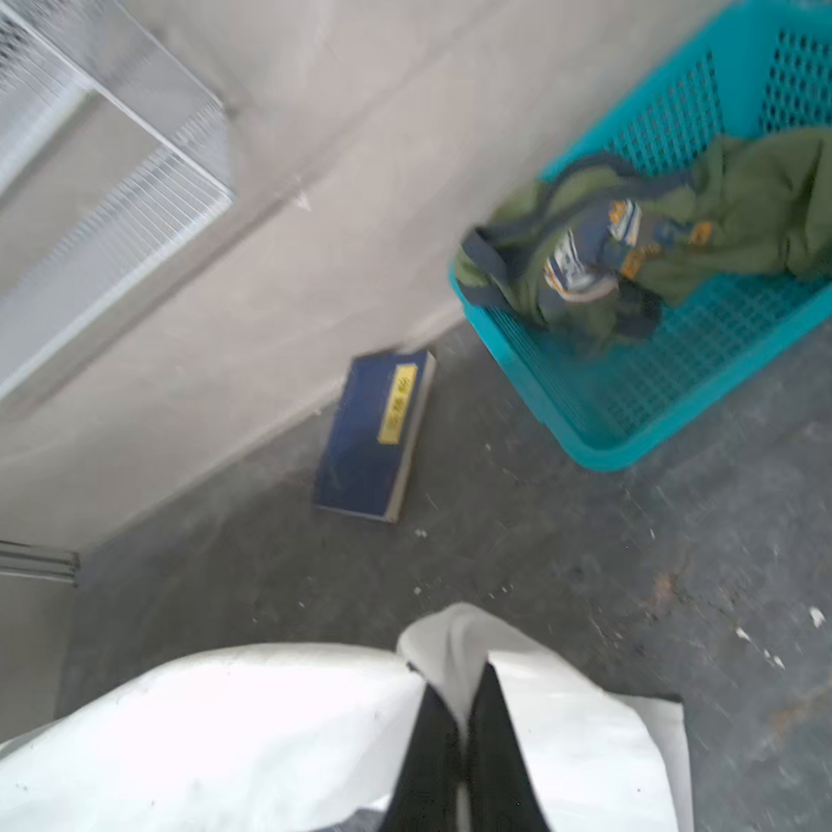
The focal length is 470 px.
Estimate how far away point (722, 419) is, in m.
0.389
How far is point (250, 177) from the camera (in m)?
0.409
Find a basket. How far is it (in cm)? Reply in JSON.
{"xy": [785, 64], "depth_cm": 40.3}
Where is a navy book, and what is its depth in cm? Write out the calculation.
Pixel: (378, 414)
Edges: (353, 514), (392, 353)
Span in the image = √((392 − 353)² + (514 − 353)²) = 166 px
True span ≈ 18.5 cm
Distance = focal length × true span / span in the image = 470 × 18.5 / 166 = 52.4 cm
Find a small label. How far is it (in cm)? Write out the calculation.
Pixel: (406, 374)
Edges: (386, 444), (407, 364)
Span in the image = √((407 − 386)² + (444 − 364)²) = 83 px
True span ≈ 9.3 cm
Distance = focal length × true span / span in the image = 470 × 9.3 / 83 = 52.7 cm
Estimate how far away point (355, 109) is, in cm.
38.8
